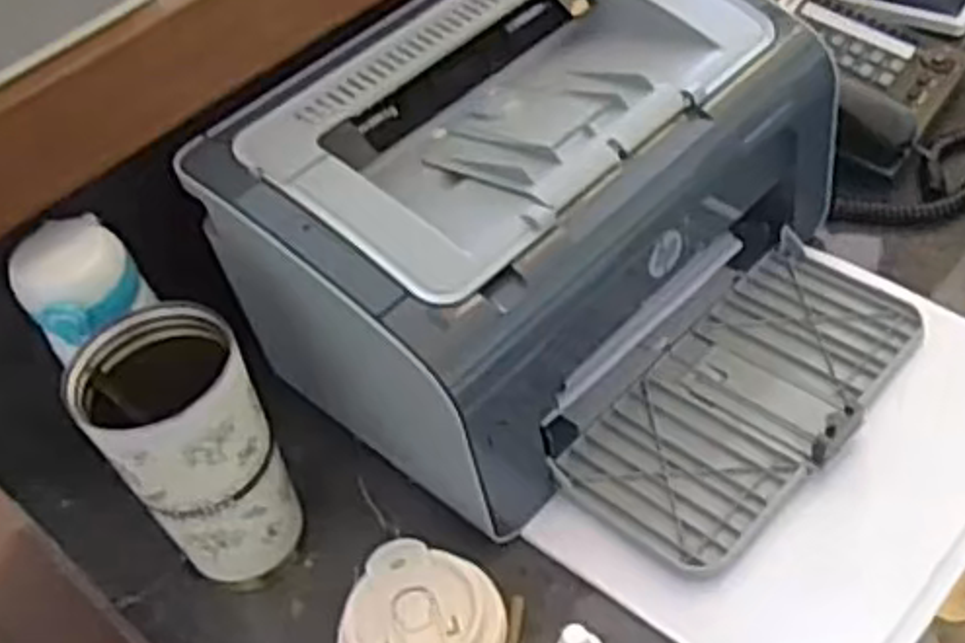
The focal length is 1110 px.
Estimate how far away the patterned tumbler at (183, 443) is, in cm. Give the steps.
Edges: (108, 327), (294, 554)
Actual size ≈ 15.9 cm
Size in pixels = √((294 - 108)² + (554 - 327)²) = 293 px
Depth = focal length × actual size / size in pixels = 1110 × 15.9 / 293 = 60.2 cm
